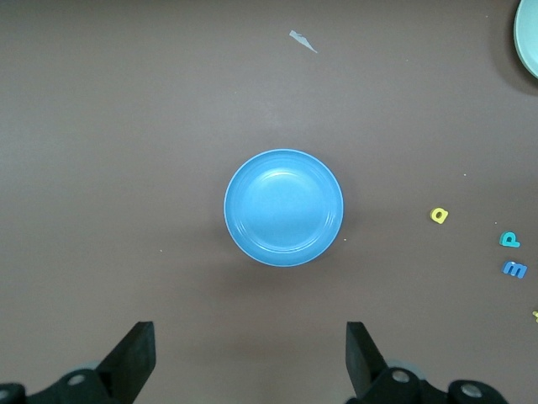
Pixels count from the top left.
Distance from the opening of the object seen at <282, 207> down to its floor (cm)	1.8
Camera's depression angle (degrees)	83
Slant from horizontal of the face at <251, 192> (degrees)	10
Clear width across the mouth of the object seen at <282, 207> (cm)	18.6
